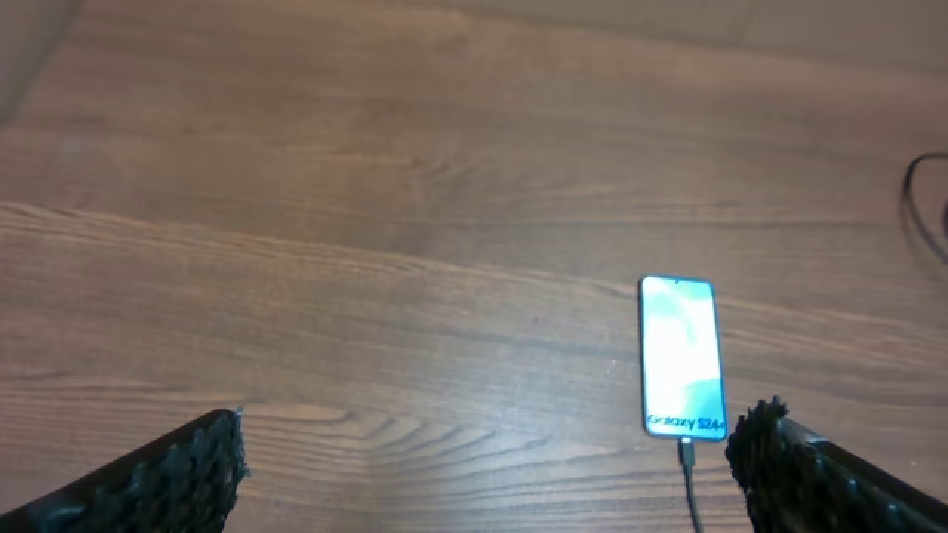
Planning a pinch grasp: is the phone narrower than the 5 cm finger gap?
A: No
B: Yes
A
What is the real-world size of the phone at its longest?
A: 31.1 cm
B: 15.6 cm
B
